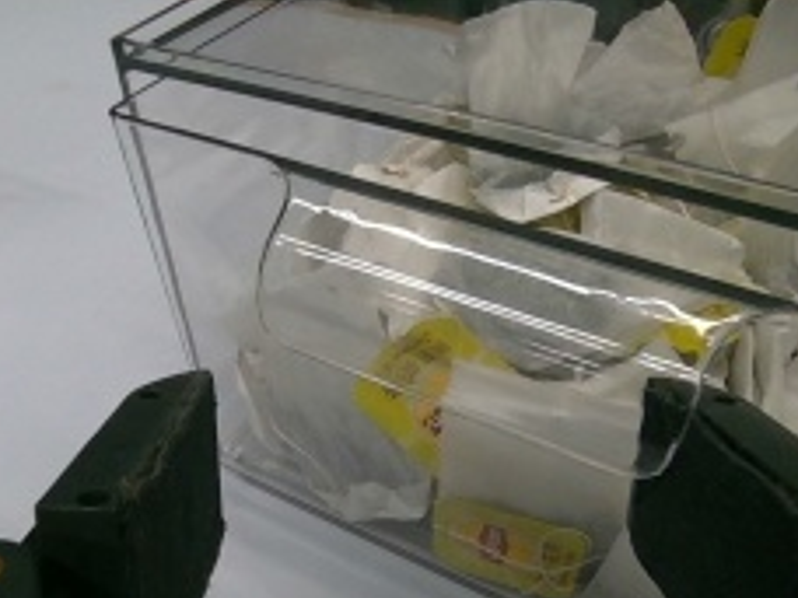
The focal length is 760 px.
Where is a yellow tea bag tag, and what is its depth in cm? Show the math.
Location: (502, 547)
Edge pixels: (437, 529), (578, 569)
Span in the image = √((578 - 437)² + (569 - 529)²) = 147 px
Real span ≈ 3.1 cm
Distance = focal length × real span / span in the image = 760 × 3.1 / 147 = 16.0 cm
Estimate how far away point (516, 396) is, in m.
0.119
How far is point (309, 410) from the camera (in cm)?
16.4
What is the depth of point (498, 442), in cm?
12.6
